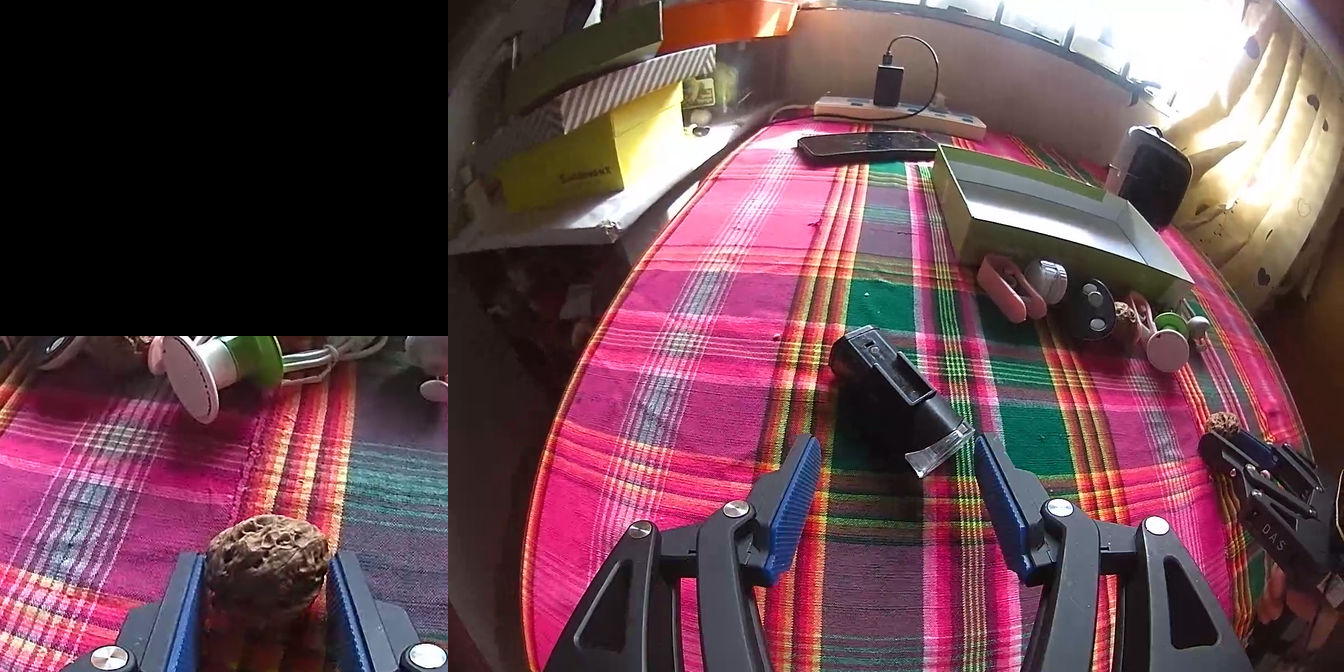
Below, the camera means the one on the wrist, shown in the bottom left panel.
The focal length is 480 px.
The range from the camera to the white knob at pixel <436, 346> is 17.1 centimetres.
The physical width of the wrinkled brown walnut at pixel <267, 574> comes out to 2.7 centimetres.
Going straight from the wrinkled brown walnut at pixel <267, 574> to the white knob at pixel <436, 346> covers 11.4 centimetres.
